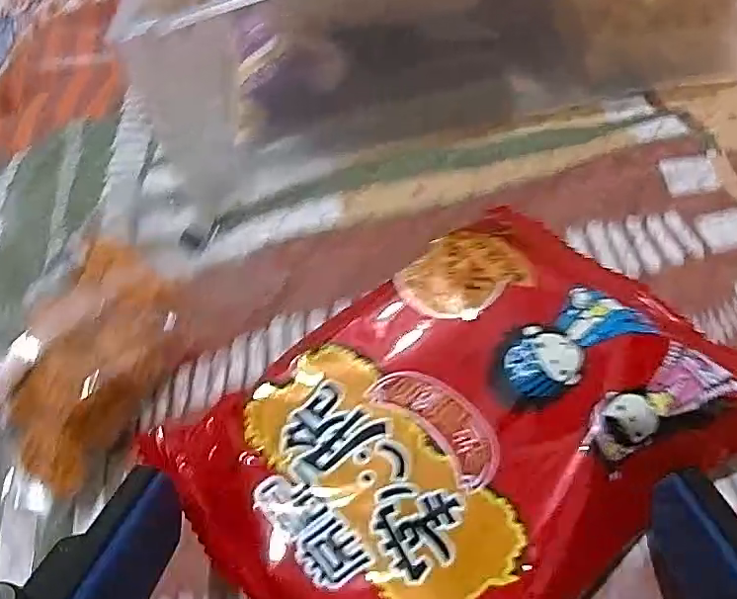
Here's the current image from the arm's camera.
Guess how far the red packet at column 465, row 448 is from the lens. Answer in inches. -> 4.2
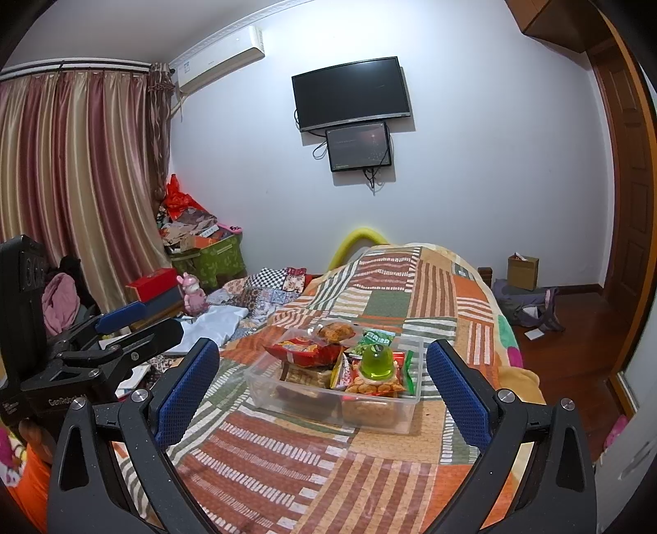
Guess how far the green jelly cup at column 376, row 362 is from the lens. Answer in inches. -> 12.8
